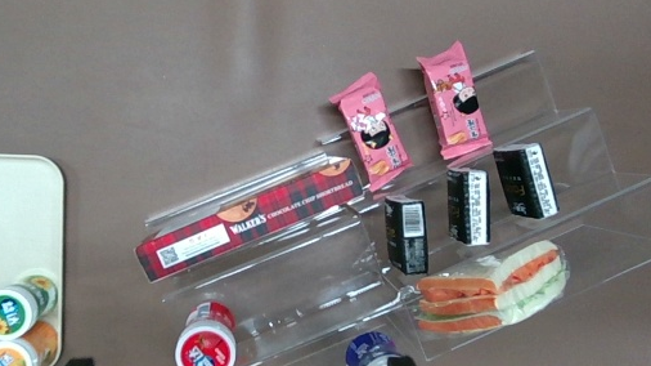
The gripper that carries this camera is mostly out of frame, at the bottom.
The separation between the fingertips and the sandwich at pixel (490, 293) measures 0.297 meters.
